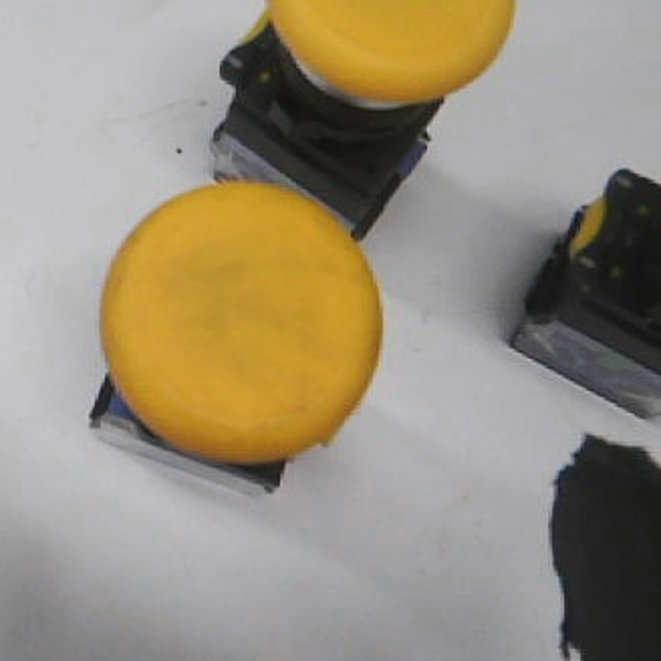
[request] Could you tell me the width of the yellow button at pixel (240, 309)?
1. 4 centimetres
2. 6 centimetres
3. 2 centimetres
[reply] 1
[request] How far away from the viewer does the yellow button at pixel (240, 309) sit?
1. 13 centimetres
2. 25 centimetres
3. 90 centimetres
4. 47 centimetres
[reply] 1
